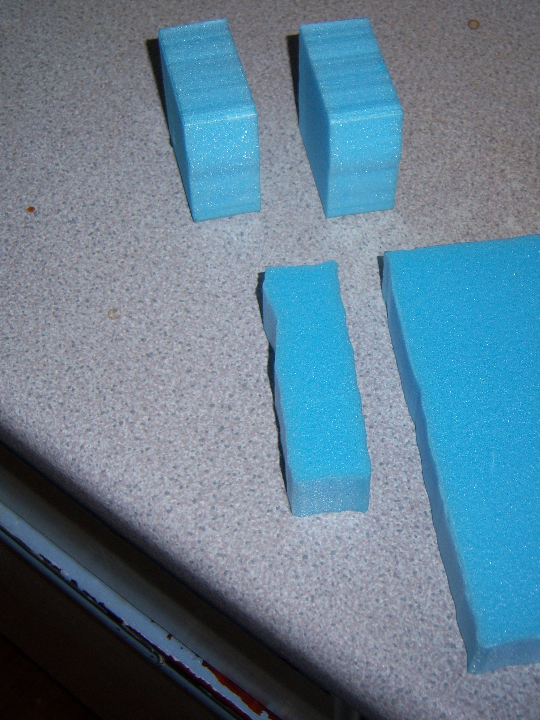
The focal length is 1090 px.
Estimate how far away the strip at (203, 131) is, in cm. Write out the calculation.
Edge pixels: (196, 22), (230, 216)
Real size: about 9.5 cm
Apparent size = sqrt((230 - 196)^2 + (216 - 22)^2) = 197 px
Distance from the camera = focal length * real size / apparent size = 1090 * 9.5 / 197 = 52.6 cm
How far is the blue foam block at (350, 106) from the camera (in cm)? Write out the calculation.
Edge pixels: (339, 20), (362, 212)
Real size: about 9.5 cm
Apparent size = sqrt((362 - 339)^2 + (212 - 20)^2) = 193 px
Distance from the camera = focal length * real size / apparent size = 1090 * 9.5 / 193 = 53.7 cm
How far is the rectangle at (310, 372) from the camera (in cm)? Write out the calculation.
Edge pixels: (299, 266), (333, 511)
Real size: about 10.4 cm
Apparent size = sqrt((333 - 299)^2 + (511 - 266)^2) = 247 px
Distance from the camera = focal length * real size / apparent size = 1090 * 10.4 / 247 = 45.9 cm
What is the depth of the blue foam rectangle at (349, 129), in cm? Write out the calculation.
Edge pixels: (338, 20), (364, 213)
Real size: about 9.5 cm
Apparent size = sqrt((364 - 338)^2 + (213 - 20)^2) = 195 px
Distance from the camera = focal length * real size / apparent size = 1090 * 9.5 / 195 = 53.1 cm
